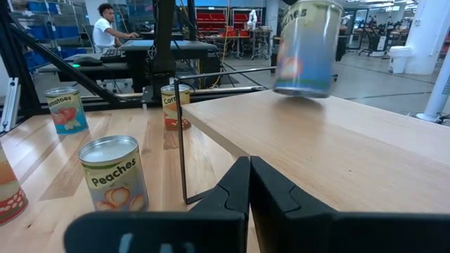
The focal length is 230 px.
would 8 centimeters of forward travel leave the gripper short of the blue-label tin @ (311, 20)

Yes.

Before grasping the silver lid @ (108, 148), does the gripper need to go left?

Yes.

how far till the fingertips are even with the silver lid @ (108, 148)
I need it in centimetres.

15.4

Where does the blue-label tin @ (311, 20) sit laterally compared with the fingertips? I need it in centimetres. Positive means right.

+7.6

Quick one: in the hand's frame, is the blue-label tin @ (311, 20) up or down from the tool line, and how far? I need it in centimetres. Count up as positive.

+7.9

